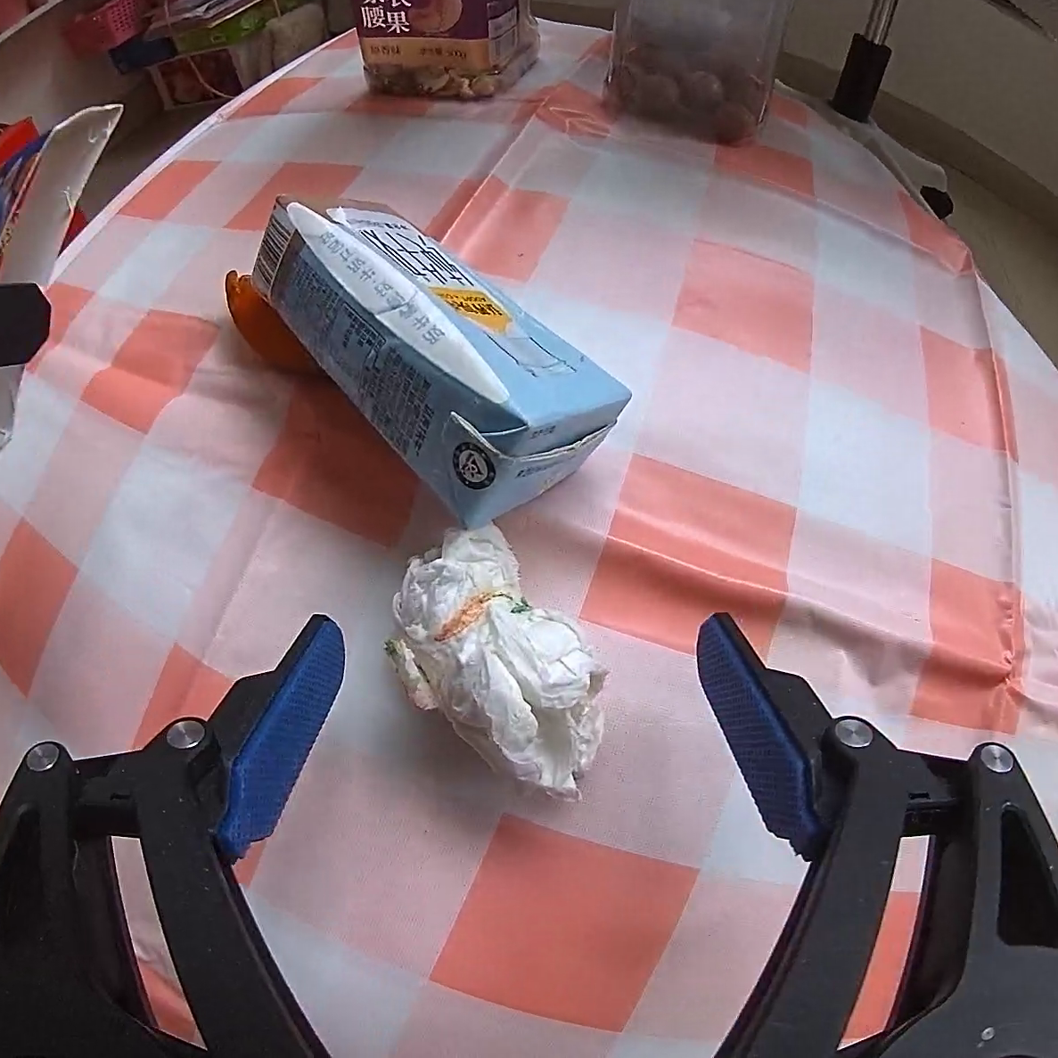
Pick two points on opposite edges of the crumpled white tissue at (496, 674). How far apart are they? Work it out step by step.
Real span ≈ 3.4 cm
Endpoints: (445, 717), (568, 617)
Span in the image = √((568 − 445)² + (717 − 617)²) = 159 px
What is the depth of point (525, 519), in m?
0.158
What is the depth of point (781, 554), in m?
0.153
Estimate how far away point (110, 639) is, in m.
0.140
